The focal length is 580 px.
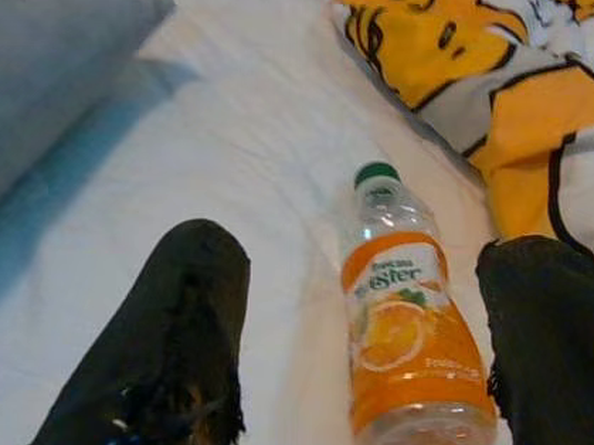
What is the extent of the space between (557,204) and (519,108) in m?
0.06

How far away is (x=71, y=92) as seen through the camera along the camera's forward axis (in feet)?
1.08

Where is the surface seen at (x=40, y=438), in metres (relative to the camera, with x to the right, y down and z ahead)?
(-0.027, 0.023, 0.063)

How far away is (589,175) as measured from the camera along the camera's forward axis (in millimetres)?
284

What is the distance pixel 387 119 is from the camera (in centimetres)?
40.9

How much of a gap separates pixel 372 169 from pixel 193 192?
0.370ft

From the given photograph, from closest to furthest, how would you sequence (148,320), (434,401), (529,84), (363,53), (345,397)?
(148,320)
(434,401)
(345,397)
(529,84)
(363,53)

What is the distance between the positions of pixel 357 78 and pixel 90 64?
19.8cm

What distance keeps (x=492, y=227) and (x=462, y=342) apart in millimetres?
122

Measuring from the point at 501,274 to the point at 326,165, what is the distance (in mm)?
292

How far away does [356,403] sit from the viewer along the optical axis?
23.7 centimetres

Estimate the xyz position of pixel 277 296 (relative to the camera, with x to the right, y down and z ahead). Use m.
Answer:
(-0.010, 0.040, 0.312)

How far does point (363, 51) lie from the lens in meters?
0.43

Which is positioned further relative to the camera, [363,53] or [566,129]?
[363,53]

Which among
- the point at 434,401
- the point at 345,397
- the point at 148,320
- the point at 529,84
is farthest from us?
the point at 529,84

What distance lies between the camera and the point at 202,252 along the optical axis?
0.09 m

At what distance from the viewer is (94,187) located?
1.181ft

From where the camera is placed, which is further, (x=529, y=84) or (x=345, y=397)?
(x=529, y=84)

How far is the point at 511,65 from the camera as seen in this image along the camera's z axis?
0.35 metres

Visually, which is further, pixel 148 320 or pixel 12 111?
pixel 12 111

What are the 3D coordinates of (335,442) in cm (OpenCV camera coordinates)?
(1.7, 9.9, 26.1)

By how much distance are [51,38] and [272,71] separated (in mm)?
178

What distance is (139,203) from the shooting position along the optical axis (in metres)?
0.35
